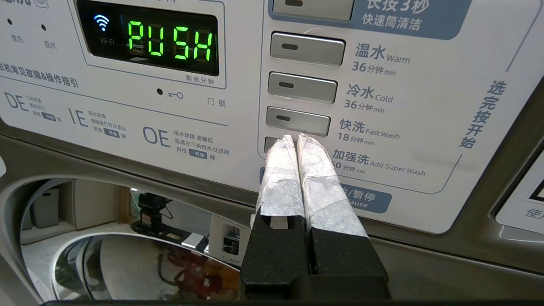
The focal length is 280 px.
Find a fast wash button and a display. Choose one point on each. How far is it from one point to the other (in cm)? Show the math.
Fast wash button: pixel (298, 121), depth ~ 12.4 cm
Display: pixel (170, 40), depth ~ 12.1 cm
Offset across the image ~ 6.6 cm
Depth offset = 12.4 - 12.1 = 0.3 cm
Total distance = sqrt(offset across the image**2 + depth offset**2) = sqrt(6.6**2 + 0.3**2) = 6.6 cm
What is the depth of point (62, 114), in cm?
16.8
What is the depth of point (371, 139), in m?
0.120
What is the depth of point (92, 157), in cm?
18.4
